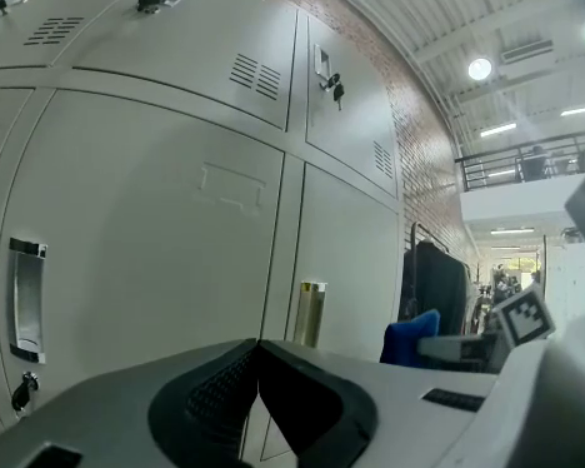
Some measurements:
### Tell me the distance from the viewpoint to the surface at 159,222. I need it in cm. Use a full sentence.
In camera coordinates, the surface at 159,222 has a depth of 13 cm.

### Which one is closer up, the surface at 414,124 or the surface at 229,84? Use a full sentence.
Of the surface at 414,124 and the surface at 229,84, the lower depth value goes to the surface at 229,84.

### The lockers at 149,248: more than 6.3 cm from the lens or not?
yes

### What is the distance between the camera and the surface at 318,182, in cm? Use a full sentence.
Looking through the camera, the surface at 318,182 is about 24 cm away.

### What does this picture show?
A robot gripper is in front of a bank of pale metal lockers in a bright, high-ceilinged room with a brick wall and a rack of dark clothes.

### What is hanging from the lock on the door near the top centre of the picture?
A set of keys is hanging there.

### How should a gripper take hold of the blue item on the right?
It looks soft, so pinch a fold of it gently between the fingers and lift.

